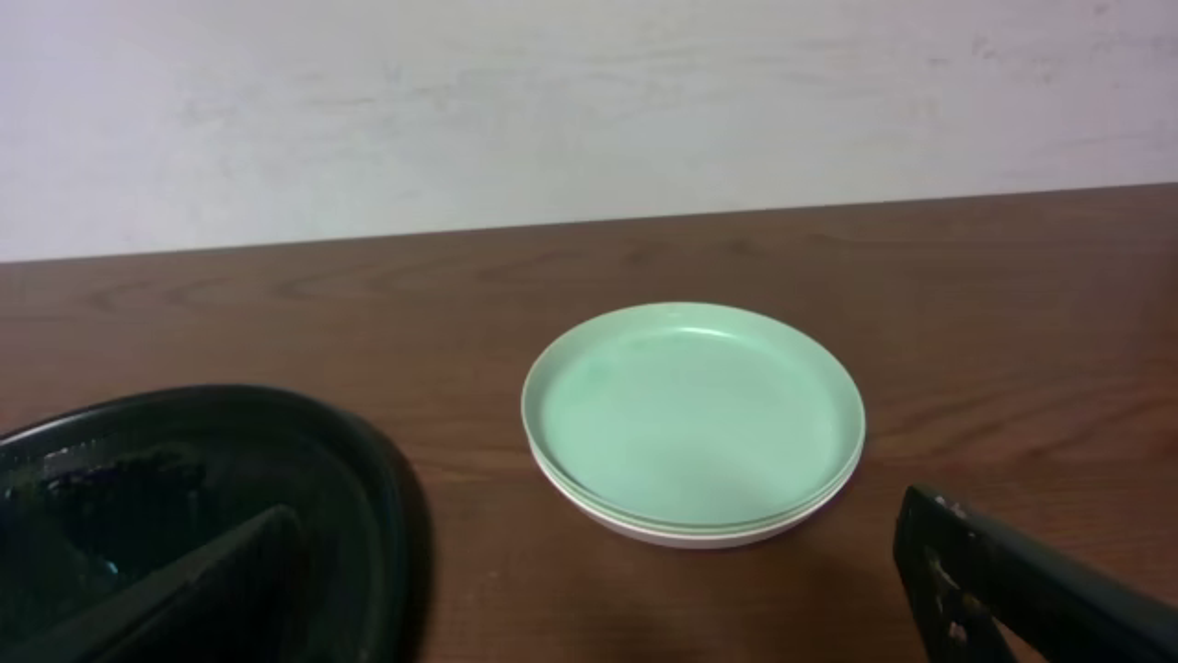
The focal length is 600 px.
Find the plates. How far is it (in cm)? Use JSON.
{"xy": [694, 428], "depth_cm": 34.2}
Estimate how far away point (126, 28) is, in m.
0.520
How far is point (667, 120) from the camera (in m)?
0.545
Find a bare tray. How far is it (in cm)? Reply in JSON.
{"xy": [352, 463], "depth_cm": 33.7}
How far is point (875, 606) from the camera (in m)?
0.250
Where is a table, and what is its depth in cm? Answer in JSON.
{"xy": [1031, 293], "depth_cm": 43.2}
